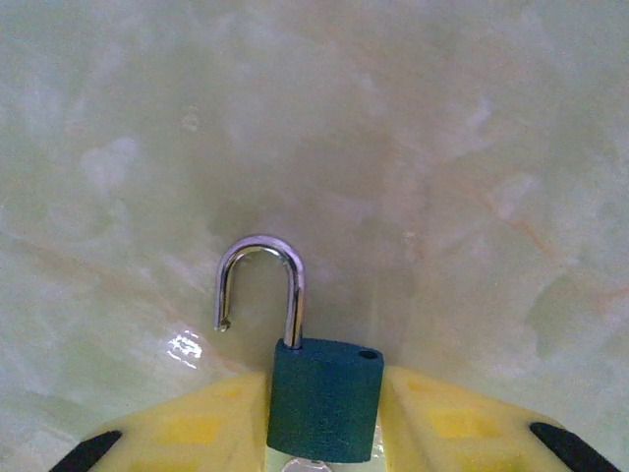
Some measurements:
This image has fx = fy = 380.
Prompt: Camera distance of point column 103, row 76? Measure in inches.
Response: about 3.3 inches

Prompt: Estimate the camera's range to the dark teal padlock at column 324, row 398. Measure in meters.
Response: about 0.083 meters

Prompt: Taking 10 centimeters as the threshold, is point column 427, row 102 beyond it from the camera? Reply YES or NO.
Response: NO

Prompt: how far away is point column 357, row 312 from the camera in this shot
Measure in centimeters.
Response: about 9.2 centimeters

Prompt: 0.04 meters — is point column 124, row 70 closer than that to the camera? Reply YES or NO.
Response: NO

